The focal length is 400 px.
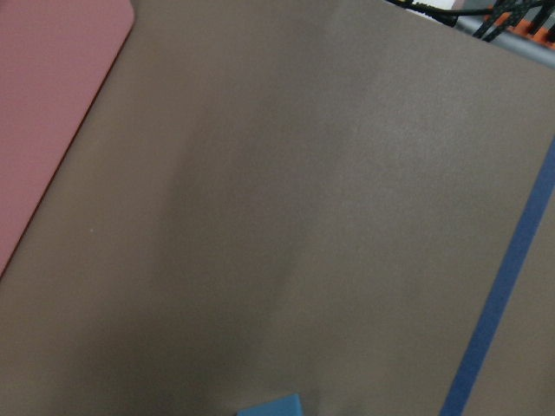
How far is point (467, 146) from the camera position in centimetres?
21.4

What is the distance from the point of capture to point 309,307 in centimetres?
20.4

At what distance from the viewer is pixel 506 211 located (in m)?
0.209

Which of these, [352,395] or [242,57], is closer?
[352,395]

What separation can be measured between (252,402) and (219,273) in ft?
0.216

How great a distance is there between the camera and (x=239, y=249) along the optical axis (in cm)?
20.8

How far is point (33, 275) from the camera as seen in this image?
0.208 m

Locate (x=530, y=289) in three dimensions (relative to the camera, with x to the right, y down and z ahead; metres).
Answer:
(0.129, 0.042, 0.204)

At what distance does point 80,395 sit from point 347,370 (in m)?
0.134

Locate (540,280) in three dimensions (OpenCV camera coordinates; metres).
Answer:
(0.134, 0.038, 0.205)

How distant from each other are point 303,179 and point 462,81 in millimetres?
103

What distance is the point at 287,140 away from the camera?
0.215 meters

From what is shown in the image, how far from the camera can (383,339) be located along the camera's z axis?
0.663ft

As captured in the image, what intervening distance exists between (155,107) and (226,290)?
0.106 metres

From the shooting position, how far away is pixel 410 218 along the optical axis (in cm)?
20.9

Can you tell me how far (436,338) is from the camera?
0.202 meters

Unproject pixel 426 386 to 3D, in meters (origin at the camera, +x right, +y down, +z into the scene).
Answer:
(0.073, 0.090, 0.199)

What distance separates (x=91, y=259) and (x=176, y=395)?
0.268 ft

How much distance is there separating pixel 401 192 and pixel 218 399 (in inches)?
5.54
